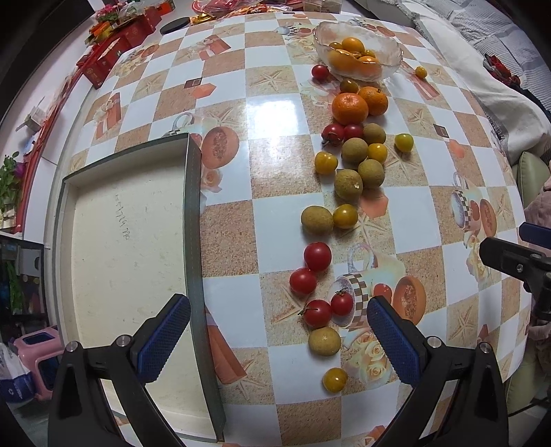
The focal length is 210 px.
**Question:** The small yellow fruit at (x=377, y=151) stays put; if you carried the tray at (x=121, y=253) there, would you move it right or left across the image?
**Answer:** Right

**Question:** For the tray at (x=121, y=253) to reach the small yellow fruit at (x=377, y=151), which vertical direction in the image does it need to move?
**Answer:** Up

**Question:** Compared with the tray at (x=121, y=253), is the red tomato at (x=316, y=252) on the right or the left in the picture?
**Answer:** Right

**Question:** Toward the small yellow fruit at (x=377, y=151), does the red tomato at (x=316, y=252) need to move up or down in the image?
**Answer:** Up

